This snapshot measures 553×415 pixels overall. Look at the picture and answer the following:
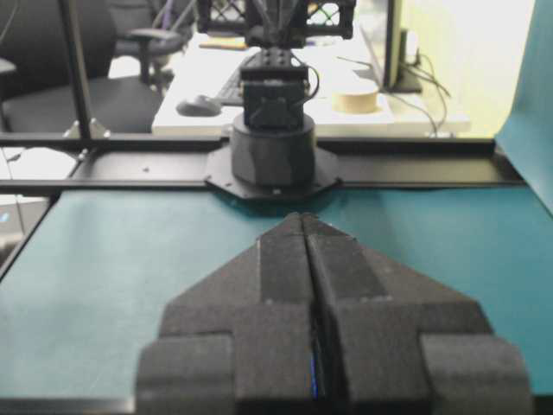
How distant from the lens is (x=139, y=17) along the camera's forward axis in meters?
2.44

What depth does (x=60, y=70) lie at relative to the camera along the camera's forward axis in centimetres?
176.1

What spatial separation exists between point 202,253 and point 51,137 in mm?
384

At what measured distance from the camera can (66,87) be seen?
5.838ft

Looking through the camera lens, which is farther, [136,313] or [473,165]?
[473,165]

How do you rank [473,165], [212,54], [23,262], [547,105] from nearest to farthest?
[23,262] < [547,105] < [473,165] < [212,54]

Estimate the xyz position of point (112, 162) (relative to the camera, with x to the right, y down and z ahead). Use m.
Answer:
(-0.218, -0.073, 0.763)

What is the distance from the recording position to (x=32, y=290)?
0.51 m

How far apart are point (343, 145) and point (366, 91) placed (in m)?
0.25

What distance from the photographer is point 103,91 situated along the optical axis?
1740 mm

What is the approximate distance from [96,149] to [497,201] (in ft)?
1.77

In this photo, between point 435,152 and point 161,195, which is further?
point 435,152

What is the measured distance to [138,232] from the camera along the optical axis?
600 mm

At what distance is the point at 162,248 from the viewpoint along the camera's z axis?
573mm

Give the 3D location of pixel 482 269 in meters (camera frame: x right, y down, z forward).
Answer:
(0.198, 0.051, 0.531)

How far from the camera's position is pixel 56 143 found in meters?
0.81

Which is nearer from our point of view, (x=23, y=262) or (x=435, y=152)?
(x=23, y=262)

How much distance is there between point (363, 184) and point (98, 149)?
0.38 meters

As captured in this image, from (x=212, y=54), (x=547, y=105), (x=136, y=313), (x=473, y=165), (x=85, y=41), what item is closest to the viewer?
(x=136, y=313)

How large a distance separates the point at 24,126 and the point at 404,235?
122.4 cm

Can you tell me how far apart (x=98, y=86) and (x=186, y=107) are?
899 mm

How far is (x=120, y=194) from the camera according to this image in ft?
2.21

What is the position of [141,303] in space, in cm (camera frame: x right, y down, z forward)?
(-11.7, 7.7, 49.7)
